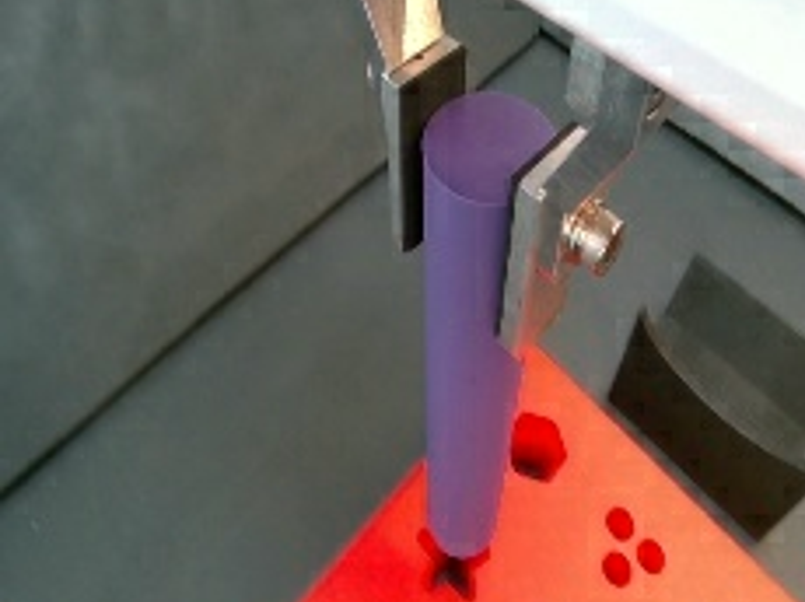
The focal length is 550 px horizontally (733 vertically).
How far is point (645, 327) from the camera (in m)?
0.332
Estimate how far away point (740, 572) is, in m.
0.286
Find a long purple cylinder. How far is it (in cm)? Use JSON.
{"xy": [474, 148], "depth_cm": 12.9}
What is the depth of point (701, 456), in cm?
34.5
